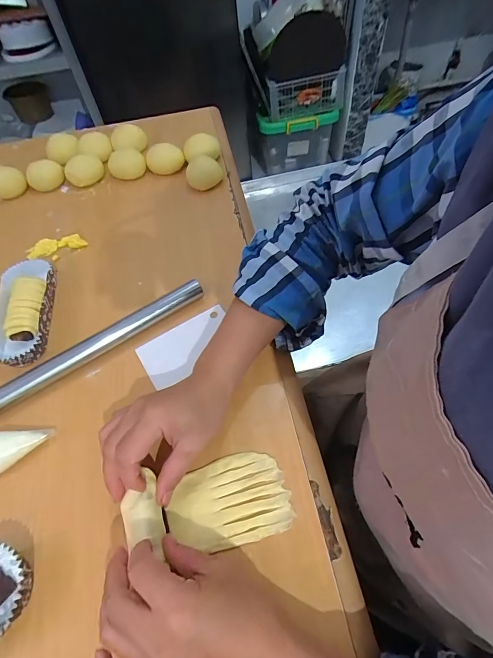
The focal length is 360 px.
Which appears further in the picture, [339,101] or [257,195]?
[339,101]

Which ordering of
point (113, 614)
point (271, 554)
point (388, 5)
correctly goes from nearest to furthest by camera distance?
point (113, 614) → point (271, 554) → point (388, 5)

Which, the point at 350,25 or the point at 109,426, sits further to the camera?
the point at 350,25

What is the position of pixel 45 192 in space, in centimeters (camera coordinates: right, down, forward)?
(-33.8, -22.9, 59.8)

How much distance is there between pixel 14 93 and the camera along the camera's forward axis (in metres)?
1.59

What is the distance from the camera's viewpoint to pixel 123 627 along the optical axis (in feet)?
0.72

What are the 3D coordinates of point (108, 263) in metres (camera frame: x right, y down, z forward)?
(-0.203, -0.096, 0.523)

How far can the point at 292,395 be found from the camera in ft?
1.19

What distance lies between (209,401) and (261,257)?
0.14 m

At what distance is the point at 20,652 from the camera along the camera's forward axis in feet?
0.89

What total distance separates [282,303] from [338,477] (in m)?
0.22

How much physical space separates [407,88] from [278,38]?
87.4 centimetres

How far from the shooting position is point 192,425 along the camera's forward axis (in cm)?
29.7

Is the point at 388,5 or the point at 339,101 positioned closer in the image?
the point at 388,5

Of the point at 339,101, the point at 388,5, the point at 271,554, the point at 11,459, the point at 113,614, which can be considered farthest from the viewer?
the point at 339,101

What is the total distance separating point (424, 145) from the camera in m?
0.26

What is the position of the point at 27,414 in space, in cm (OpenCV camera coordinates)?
(-23.1, 9.0, 37.5)

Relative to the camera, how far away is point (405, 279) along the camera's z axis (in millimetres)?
262

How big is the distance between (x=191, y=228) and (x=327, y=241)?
0.26 meters

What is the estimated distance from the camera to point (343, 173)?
0.32 metres

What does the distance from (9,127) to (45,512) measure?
2.24m

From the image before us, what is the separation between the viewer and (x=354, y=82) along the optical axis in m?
1.47

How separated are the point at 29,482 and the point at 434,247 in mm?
397
